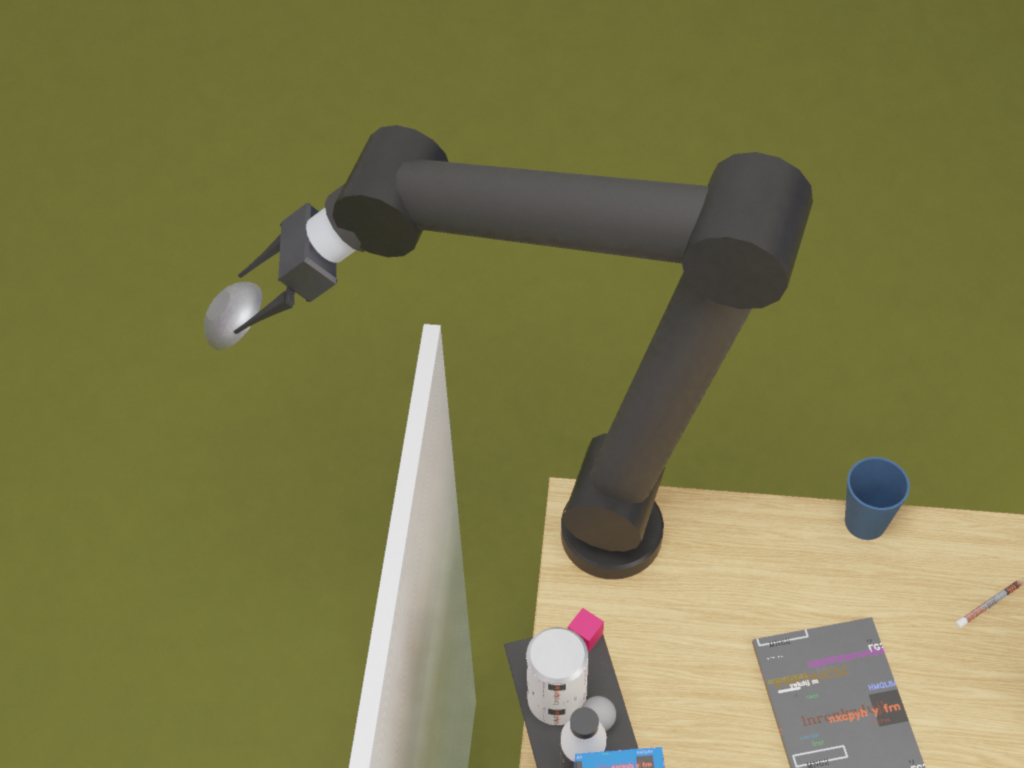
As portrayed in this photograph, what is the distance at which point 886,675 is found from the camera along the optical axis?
6.419 ft

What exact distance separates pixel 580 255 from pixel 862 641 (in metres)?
1.58

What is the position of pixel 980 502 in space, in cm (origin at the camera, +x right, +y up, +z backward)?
(90.7, -23.0, -304.4)

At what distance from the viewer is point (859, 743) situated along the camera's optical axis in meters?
1.91

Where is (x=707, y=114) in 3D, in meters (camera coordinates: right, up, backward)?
(0.454, 0.625, -3.646)

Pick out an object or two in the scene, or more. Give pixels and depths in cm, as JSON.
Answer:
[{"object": "block", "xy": [587, 627], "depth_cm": 180.2}, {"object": "bottle", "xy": [581, 736], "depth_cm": 161.5}]

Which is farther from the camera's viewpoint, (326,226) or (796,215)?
(326,226)

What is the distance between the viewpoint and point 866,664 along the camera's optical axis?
6.449 ft

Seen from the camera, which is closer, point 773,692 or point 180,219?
point 773,692

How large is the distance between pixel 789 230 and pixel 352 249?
0.57m

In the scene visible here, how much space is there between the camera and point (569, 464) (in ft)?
10.21

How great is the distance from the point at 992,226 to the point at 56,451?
6.701ft

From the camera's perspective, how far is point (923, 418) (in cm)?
315.7

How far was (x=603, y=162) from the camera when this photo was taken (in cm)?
356.7

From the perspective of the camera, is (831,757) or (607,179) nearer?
(607,179)

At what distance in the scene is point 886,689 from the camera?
6.385 feet

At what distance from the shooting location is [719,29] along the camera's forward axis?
3.81 meters

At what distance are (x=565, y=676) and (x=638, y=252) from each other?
45.8 centimetres
